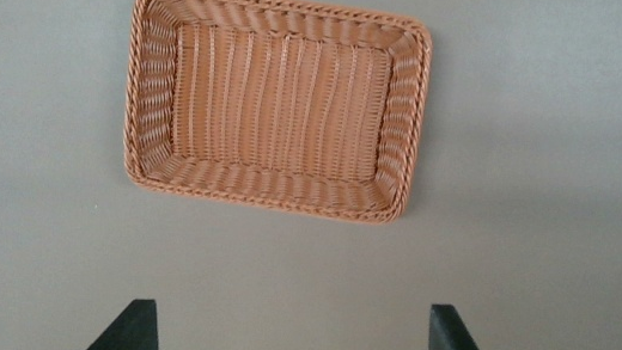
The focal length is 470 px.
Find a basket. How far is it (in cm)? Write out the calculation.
Location: (275, 102)
Endpoints: (129, 80), (420, 124)
Apparent size = √((420 - 129)² + (124 - 80)²) = 294 px
Physical size ≈ 34.3 cm
Depth = focal length × physical size / apparent size = 470 × 34.3 / 294 = 54.8 cm
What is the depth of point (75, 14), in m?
0.588
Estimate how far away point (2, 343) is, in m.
0.667
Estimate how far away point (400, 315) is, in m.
0.645
